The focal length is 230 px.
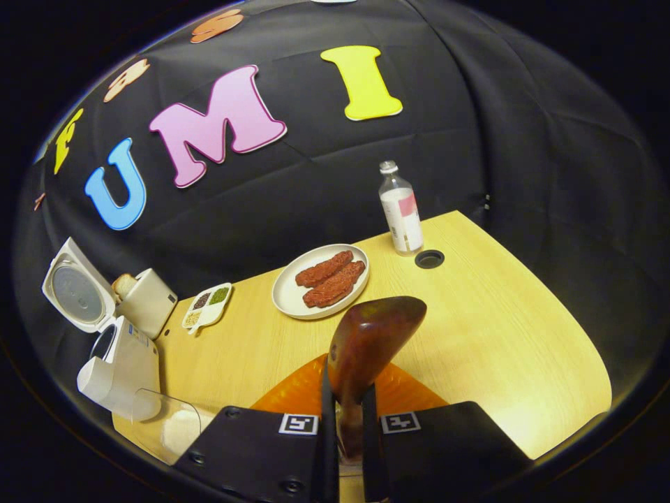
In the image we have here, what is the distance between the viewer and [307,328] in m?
0.350

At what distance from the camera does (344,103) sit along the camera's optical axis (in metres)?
0.459

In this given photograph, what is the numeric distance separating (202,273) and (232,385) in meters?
0.497

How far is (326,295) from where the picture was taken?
0.381 m

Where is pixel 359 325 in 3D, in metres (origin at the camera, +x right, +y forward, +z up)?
(0.008, 0.069, -0.027)

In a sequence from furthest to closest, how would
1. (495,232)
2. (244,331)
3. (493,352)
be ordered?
(495,232)
(244,331)
(493,352)

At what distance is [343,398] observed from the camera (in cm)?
8.3

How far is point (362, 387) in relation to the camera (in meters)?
0.080

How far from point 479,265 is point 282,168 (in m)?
0.510

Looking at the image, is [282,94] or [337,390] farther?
[282,94]

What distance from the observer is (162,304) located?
1.751ft

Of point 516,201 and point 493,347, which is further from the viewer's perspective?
point 516,201

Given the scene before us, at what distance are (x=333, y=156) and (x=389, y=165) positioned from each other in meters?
0.243

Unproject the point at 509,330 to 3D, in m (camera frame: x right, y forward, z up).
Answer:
(0.218, 0.202, -0.111)

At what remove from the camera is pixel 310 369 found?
0.109 metres

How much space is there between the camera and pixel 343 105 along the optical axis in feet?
1.515

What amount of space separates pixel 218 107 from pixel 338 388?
673mm
